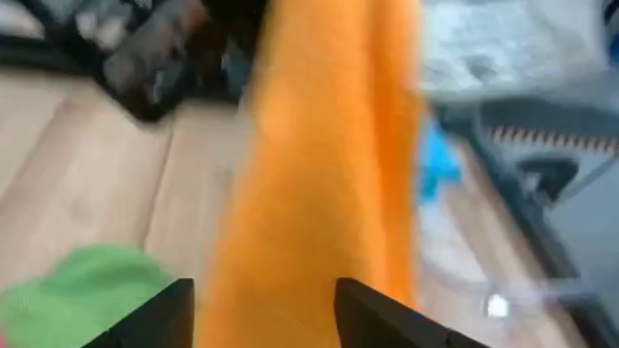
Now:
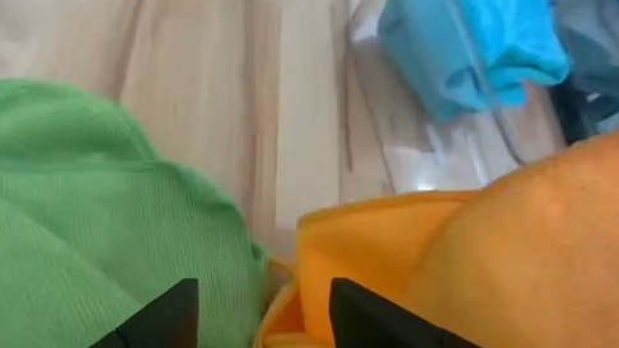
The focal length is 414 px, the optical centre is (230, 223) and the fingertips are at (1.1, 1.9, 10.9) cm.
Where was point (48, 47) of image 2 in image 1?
[102, 224]
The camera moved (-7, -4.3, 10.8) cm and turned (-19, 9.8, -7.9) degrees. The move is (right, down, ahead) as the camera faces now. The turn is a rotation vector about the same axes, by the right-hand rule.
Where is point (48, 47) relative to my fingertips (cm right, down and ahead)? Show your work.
In image 1: (102, 224)
Lens distortion: small
With the camera's turn undone = (102, 224) rotated by (19, -9.8, 7.9) degrees = (19, 50)
Disparity in x = 19 - 48 = -29 px
Pixels from centre = 19 - 230 = -211 px
Depth = (focal length * move right - pixels from centre * move ahead) / disparity = (414 * (-7) - (-211) * 10.8) / (-29) = (-2898 - (-2278.8)) / (-29) = -619.2 / (-29) = 21.4 cm
Right of the camera = (x - centre x) * depth / focal length = (48 - 230) * 21.4 / 414 = -9.4 cm
Down from the camera = (y - centre y) * depth / focal length = (47 - 223) * 21.4 / 414 = -9.1 cm
From the fingertips = (right, down, depth) - fingertips = (-9.4, -9.1, 21.4) - (1.1, 1.9, 10.9) = (-10.5, -11.0, 10.5) cm
Between the fingers? no
